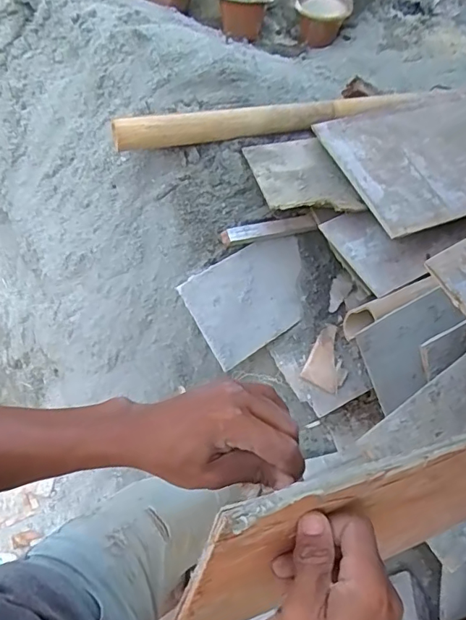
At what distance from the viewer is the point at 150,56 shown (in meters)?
1.080

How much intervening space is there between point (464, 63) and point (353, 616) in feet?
6.999

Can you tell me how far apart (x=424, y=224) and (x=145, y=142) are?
599mm

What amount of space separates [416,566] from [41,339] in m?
1.147

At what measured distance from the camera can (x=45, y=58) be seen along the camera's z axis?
1323 millimetres

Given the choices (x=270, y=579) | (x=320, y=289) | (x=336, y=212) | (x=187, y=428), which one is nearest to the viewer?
(x=187, y=428)

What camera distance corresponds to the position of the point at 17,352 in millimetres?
1460

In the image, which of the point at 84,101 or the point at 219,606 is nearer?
the point at 219,606

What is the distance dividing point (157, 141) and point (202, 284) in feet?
1.027

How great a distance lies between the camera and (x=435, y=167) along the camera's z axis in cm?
105.3

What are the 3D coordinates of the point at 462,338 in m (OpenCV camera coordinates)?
(0.412, 0.052, 0.863)

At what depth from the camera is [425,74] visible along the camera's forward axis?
1919 millimetres

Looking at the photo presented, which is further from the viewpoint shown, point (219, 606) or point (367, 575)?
point (219, 606)

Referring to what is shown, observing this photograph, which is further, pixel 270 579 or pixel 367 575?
pixel 270 579

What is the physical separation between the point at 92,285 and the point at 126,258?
0.137m

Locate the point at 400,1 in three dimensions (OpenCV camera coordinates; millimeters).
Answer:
(693, -1271, 2062)

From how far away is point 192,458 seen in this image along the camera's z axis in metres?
0.345

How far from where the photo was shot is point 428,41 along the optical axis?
203.6 centimetres

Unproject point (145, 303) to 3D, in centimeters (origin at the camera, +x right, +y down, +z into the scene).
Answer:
(-21.2, -1.5, 117.9)

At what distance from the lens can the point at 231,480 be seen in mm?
355

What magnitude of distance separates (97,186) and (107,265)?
190 millimetres

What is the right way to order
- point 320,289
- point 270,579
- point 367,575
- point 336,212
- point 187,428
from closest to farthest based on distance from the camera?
1. point 367,575
2. point 187,428
3. point 270,579
4. point 336,212
5. point 320,289

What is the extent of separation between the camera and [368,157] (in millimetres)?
1057
